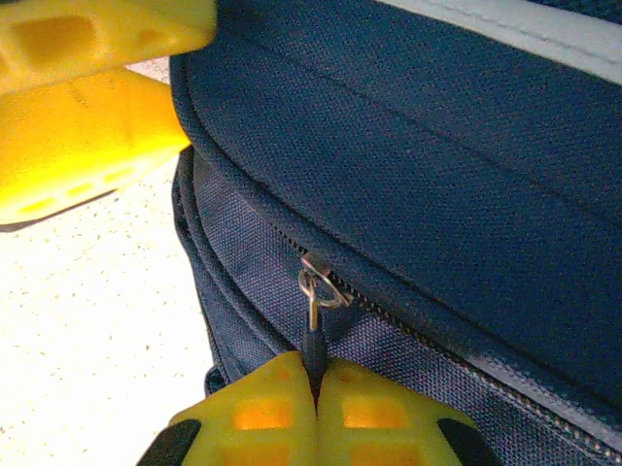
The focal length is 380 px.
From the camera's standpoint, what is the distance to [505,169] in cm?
8.3

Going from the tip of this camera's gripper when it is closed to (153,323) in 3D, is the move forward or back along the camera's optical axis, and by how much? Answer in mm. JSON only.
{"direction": "forward", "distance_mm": 133}

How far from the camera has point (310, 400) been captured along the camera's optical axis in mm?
69

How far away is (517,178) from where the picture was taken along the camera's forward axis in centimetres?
8.2

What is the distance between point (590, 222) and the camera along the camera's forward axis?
0.249 feet

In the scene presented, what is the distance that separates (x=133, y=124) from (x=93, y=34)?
0.157 ft

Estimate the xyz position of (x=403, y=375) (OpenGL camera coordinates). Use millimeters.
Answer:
(21, -32, -89)

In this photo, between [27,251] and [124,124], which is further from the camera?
[27,251]

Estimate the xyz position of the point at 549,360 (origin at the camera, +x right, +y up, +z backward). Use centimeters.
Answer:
(4.6, -2.4, -7.3)

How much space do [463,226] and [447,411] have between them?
38mm

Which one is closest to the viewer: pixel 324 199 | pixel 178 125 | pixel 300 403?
pixel 300 403

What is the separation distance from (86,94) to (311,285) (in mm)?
79

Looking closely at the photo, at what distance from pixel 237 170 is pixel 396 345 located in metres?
0.06

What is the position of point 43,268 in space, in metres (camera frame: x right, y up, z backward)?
(-0.182, -0.021, -0.255)

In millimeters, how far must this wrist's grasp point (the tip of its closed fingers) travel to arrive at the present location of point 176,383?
155

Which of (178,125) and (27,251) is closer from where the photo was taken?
(178,125)

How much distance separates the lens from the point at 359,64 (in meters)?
0.09

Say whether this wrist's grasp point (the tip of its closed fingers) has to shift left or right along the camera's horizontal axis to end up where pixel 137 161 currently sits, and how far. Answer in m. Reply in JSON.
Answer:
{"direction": "left", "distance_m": 0.052}

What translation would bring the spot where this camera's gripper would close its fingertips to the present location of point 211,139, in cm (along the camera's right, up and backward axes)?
(-2.8, 6.0, -0.7)

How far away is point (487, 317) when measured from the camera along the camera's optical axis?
7.7 cm

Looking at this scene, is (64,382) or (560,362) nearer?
(560,362)

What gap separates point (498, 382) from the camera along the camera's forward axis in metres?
0.07

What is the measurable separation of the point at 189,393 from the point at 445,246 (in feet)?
0.61

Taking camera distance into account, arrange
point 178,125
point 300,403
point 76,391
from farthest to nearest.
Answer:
point 76,391 → point 178,125 → point 300,403

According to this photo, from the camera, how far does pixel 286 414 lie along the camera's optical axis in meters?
0.07

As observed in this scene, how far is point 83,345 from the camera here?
9.36 inches

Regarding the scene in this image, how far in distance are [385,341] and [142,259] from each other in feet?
0.62
